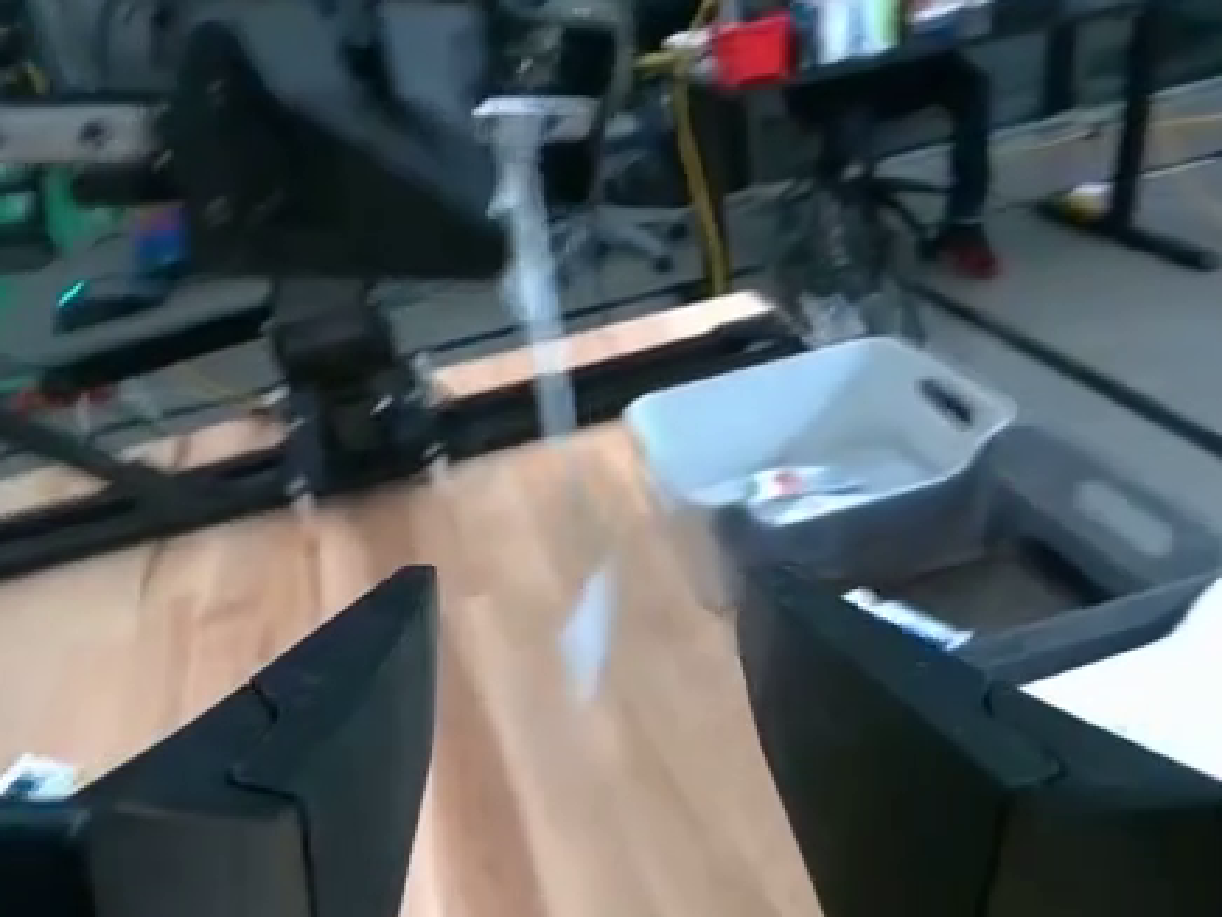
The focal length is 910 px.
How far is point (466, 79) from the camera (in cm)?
21.4
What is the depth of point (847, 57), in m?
2.19
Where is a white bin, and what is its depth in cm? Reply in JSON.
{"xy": [856, 405], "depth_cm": 62.0}
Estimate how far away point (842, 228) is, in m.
2.21
